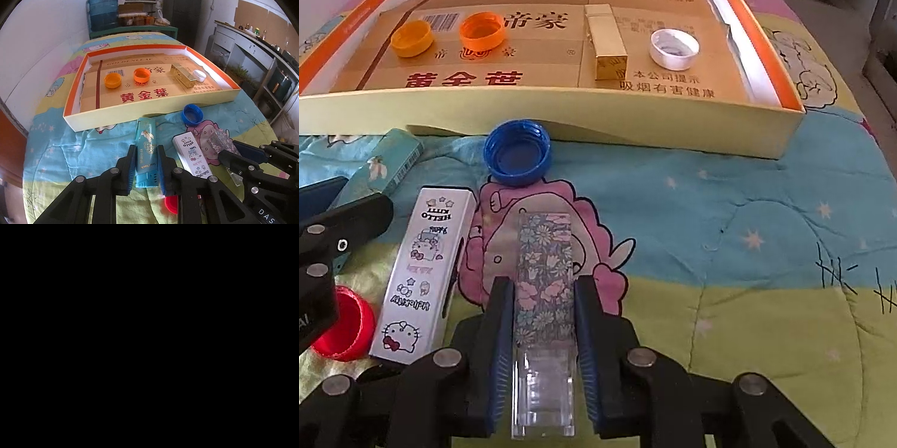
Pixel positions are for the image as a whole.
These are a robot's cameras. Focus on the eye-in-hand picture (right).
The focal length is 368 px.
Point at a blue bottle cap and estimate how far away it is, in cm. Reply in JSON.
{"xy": [517, 154], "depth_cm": 16.9}
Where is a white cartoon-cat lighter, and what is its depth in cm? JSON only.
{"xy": [424, 277], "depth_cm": 13.1}
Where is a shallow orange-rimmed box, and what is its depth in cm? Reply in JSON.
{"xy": [538, 121], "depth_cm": 17.0}
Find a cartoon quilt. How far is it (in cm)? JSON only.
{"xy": [759, 253], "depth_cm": 13.5}
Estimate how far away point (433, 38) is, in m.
0.241
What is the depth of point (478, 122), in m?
0.176
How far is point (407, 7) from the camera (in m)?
0.286
